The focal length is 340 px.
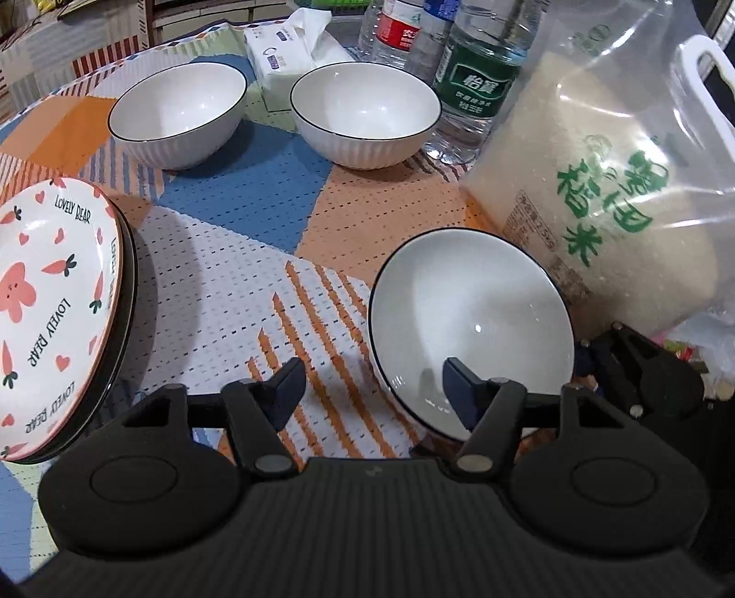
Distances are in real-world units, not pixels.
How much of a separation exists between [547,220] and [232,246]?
0.204 meters

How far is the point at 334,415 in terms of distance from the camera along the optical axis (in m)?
0.182

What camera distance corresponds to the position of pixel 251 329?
19.6cm

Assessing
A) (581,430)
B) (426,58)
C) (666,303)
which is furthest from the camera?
(426,58)

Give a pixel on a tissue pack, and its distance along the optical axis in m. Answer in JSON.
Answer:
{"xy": [289, 50], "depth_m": 0.264}

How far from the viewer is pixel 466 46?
0.200m

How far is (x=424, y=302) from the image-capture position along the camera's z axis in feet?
0.618

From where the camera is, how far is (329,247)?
0.233m

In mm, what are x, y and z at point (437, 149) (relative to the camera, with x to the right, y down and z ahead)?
(58, -123, 289)

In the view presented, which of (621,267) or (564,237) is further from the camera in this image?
(564,237)

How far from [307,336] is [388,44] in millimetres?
304

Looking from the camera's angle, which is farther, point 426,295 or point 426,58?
point 426,58

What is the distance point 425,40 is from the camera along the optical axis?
254 mm

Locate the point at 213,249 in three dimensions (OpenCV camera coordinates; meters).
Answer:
(-0.108, -0.025, 0.215)

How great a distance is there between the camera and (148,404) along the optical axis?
74mm

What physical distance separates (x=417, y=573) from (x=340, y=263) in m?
0.203

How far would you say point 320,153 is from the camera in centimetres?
24.2

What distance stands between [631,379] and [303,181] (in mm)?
267
